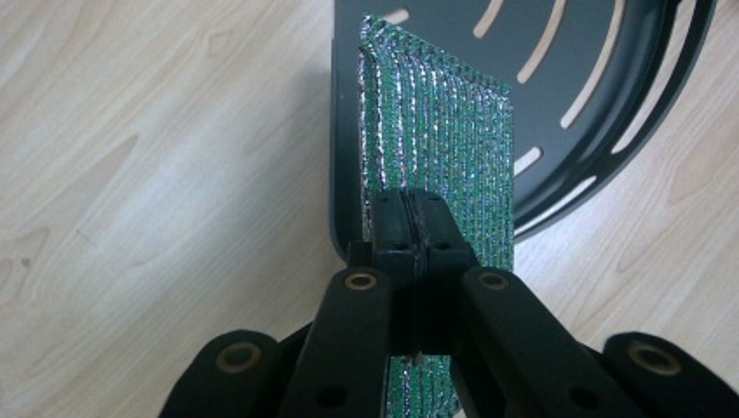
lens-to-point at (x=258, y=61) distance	0.227 m
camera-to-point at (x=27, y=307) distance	0.210 m
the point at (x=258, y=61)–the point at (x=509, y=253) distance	0.180 m
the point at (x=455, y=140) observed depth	0.161 m
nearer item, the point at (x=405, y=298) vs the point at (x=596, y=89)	the point at (x=405, y=298)
